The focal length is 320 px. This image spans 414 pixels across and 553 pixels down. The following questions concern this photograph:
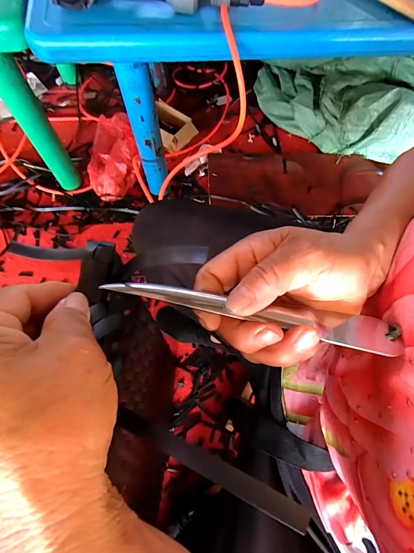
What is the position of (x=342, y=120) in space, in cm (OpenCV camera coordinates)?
(40.5, -46.8, 93.3)

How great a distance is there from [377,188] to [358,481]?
22.2 centimetres

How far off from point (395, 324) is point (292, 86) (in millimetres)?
1002

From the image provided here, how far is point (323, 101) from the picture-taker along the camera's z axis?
3.027 feet

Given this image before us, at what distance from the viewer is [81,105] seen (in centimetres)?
104.2

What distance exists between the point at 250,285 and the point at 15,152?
1.084 metres

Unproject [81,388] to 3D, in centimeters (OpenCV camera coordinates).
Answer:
(-4.5, 4.0, 11.5)

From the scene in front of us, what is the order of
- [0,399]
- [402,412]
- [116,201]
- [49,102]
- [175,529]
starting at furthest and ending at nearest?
[49,102]
[116,201]
[175,529]
[402,412]
[0,399]

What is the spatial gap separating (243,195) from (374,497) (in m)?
0.808

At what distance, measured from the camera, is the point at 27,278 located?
2.730 feet

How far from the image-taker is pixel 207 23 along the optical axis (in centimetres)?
44.3

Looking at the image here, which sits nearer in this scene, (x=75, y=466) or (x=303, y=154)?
(x=75, y=466)

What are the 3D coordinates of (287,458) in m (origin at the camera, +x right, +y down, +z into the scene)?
(0.075, 0.169, 0.299)

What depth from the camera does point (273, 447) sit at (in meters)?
0.313

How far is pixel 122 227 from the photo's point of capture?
875 millimetres

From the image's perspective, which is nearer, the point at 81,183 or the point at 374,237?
the point at 374,237

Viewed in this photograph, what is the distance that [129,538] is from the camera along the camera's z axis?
4.53 inches

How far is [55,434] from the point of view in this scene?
4.12 inches

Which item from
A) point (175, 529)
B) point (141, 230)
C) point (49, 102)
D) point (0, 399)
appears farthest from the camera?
point (49, 102)

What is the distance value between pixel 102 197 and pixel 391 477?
2.933 feet

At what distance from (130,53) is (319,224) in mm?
630

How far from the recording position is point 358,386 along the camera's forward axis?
0.225 m

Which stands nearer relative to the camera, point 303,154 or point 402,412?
point 402,412
